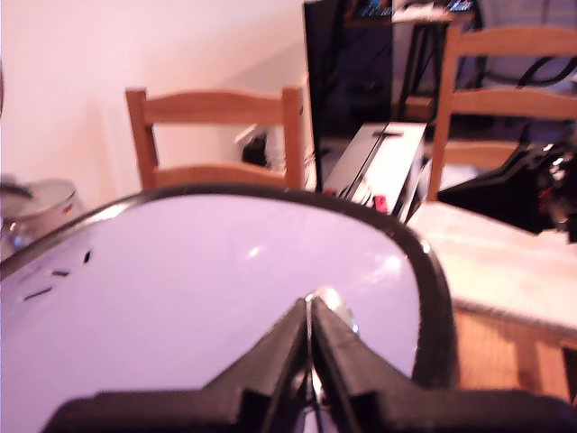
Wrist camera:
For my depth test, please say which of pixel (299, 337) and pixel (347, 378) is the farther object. pixel (299, 337)
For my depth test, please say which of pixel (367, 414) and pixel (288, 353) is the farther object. pixel (288, 353)
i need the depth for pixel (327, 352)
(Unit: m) 0.096
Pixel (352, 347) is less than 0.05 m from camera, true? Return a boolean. False
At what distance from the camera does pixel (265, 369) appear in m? 0.087
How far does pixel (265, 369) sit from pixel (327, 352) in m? 0.017
